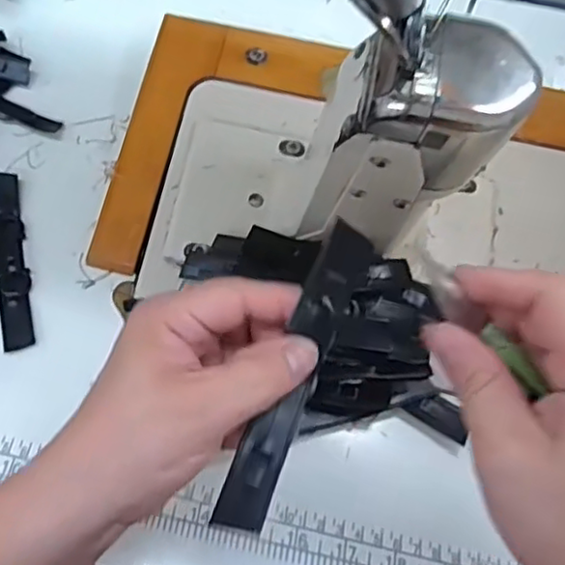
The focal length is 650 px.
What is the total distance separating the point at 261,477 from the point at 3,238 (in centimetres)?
24.0

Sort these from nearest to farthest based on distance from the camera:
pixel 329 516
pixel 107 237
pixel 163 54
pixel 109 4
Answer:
pixel 329 516 → pixel 107 237 → pixel 163 54 → pixel 109 4

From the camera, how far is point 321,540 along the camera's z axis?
351mm

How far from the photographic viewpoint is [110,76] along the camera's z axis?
46.4 cm

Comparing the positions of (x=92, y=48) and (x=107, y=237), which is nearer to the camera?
(x=107, y=237)

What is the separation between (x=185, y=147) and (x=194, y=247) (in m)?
0.07

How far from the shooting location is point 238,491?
245 mm

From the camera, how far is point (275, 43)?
464 mm

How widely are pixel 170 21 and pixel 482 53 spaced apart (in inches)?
10.84

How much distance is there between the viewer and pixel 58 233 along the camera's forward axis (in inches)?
15.79

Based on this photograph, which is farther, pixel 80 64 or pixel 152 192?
pixel 80 64

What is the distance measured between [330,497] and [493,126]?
210 millimetres

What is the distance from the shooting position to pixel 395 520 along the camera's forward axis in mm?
362

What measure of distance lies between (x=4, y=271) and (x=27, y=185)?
6.8 cm

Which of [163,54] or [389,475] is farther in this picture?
[163,54]

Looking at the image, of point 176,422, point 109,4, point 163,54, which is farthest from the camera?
point 109,4

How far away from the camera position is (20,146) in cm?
42.4

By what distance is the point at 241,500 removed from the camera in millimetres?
244

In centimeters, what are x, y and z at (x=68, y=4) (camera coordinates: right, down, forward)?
(-17.3, -22.4, 48.9)

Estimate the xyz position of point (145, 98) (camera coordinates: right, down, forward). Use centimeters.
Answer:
(-9.5, -12.8, 43.3)

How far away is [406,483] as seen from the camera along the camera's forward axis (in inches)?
14.59

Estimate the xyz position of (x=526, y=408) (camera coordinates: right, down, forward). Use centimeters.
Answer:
(8.4, 4.3, 24.1)

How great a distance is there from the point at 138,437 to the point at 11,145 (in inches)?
10.93
